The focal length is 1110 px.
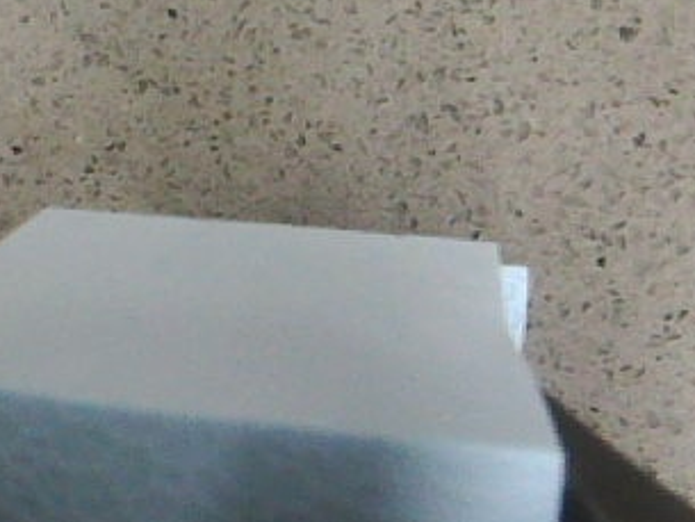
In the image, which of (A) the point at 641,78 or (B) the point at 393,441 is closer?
(B) the point at 393,441

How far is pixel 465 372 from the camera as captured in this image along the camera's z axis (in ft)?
0.332

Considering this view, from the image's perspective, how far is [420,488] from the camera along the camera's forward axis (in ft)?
0.294

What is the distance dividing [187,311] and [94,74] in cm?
14.6

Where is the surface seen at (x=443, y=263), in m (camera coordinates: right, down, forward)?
(0.011, 0.000, 0.130)

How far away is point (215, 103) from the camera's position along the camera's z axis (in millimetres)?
237

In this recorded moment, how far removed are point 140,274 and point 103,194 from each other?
0.413 feet

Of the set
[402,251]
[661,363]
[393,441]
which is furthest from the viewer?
[661,363]

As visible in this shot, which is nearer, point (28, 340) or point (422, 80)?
point (28, 340)

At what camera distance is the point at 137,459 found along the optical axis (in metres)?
0.089

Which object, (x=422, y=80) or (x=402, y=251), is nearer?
(x=402, y=251)

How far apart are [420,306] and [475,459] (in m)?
0.030

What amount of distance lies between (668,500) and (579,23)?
15.2 centimetres

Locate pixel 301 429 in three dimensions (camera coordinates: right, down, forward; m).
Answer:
(-0.004, 0.013, 0.088)

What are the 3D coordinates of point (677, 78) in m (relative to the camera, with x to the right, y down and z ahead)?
(0.063, -0.036, 0.226)

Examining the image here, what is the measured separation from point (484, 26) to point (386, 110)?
26 millimetres

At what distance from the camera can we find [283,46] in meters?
0.236

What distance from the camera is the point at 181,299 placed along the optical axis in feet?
0.365

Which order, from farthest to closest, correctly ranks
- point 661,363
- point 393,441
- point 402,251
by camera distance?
point 661,363 > point 402,251 > point 393,441

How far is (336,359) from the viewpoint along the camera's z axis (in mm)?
101

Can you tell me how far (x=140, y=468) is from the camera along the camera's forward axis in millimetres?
90

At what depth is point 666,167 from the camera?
225 millimetres

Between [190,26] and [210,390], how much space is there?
161 millimetres
